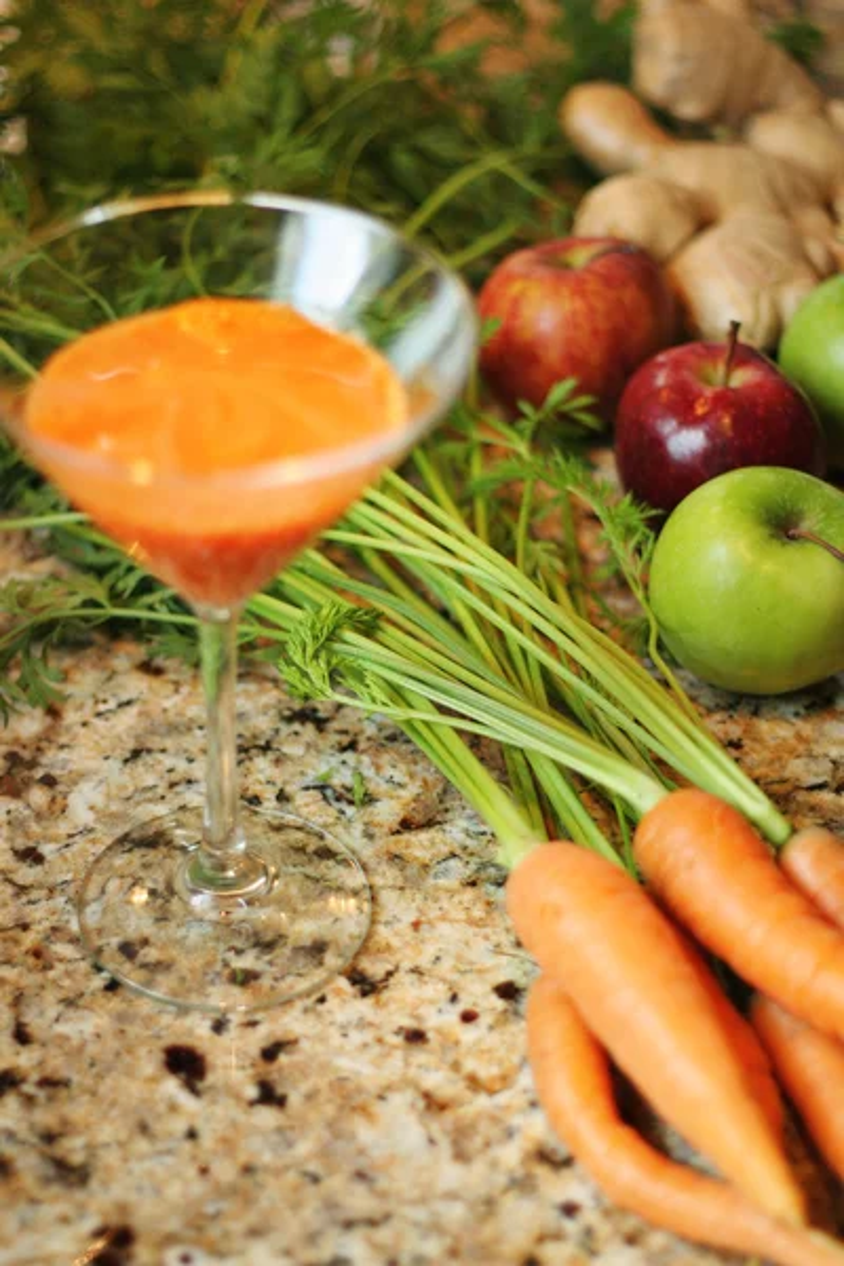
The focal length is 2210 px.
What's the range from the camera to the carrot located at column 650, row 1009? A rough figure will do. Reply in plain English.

The carrot located at column 650, row 1009 lies at roughly 56 cm from the camera.

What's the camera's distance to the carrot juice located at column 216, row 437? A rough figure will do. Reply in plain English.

Relative to the camera, the carrot juice located at column 216, row 437 sits at a depth of 53 cm.

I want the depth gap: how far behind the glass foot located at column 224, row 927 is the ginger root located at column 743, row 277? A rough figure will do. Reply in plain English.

The ginger root located at column 743, row 277 sits deeper in the scene than the glass foot located at column 224, row 927, by 19 cm.

